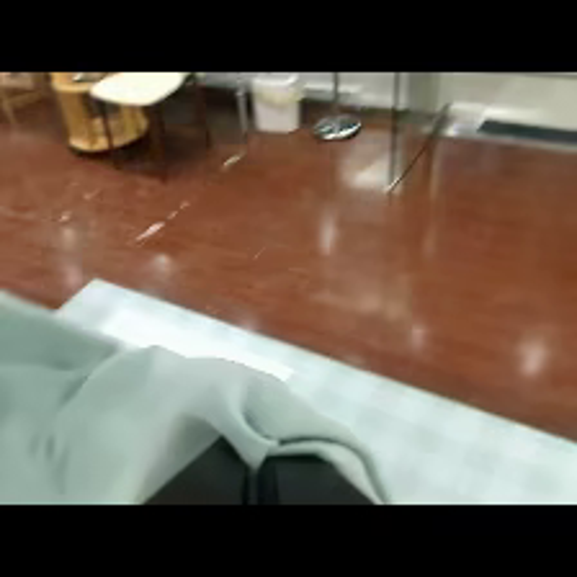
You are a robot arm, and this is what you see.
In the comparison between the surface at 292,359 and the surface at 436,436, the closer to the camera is the surface at 436,436.
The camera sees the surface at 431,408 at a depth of 84.0 centimetres.
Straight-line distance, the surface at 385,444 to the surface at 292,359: 21.1 centimetres.
